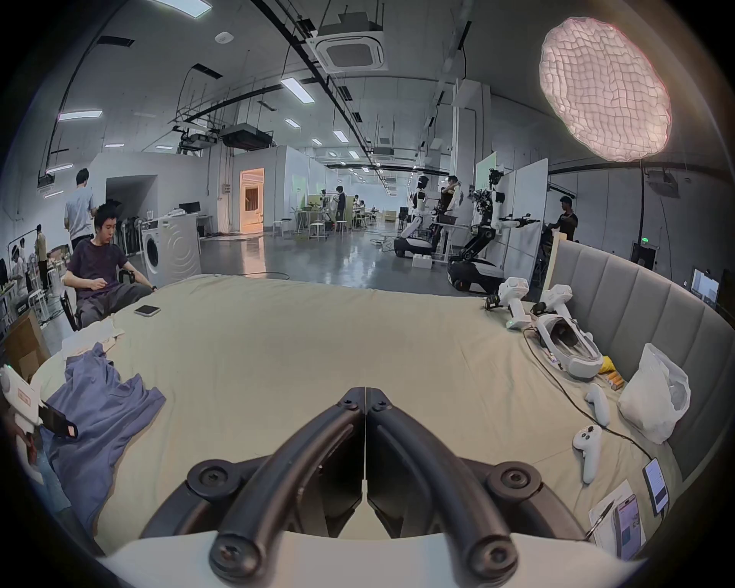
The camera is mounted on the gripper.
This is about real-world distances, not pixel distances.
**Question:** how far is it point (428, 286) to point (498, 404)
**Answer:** Roughly 228cm.

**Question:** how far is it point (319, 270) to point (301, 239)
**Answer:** Roughly 277cm.

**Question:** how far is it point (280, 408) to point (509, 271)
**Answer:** Roughly 336cm.

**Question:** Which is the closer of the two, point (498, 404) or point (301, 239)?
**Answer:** Point (498, 404).

